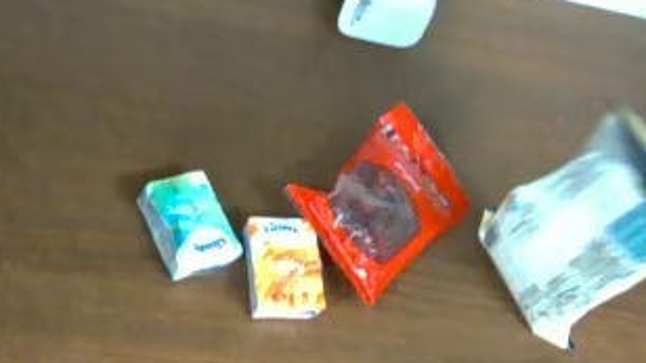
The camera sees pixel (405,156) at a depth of 59 centimetres.
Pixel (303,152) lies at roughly 60 centimetres from the camera.
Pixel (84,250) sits 48 centimetres from the camera.
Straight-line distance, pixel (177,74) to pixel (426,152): 23 centimetres.
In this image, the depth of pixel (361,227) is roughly 54 centimetres.
